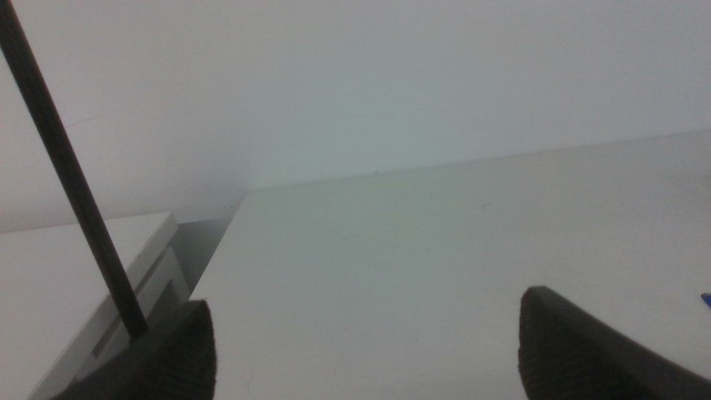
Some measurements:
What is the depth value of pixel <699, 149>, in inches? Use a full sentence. The z-distance from the camera to pixel <699, 149> is 22.2 inches.
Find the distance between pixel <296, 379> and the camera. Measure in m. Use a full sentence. The camera sees pixel <296, 379> at a depth of 0.342 metres.
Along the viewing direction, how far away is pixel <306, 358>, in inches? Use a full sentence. In this image, the depth of pixel <306, 358> is roughly 14.2 inches.
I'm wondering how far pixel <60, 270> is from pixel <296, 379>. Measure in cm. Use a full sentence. The real-world distance between pixel <296, 379> and pixel <60, 270> is approximately 34.2 centimetres.
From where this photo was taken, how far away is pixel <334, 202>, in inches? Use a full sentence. From the lens, pixel <334, 202> is about 23.6 inches away.
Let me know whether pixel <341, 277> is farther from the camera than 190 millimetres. yes
